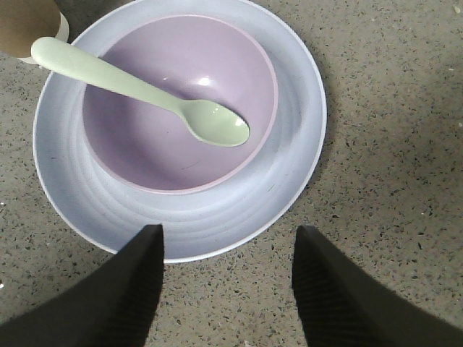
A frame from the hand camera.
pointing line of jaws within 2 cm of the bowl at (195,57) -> nope
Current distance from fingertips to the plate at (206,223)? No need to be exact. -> 13 cm
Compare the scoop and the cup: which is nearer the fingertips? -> the scoop
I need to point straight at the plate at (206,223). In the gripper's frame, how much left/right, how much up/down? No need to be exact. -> left 2 cm, then down 6 cm
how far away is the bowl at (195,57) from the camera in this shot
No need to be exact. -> 29 cm
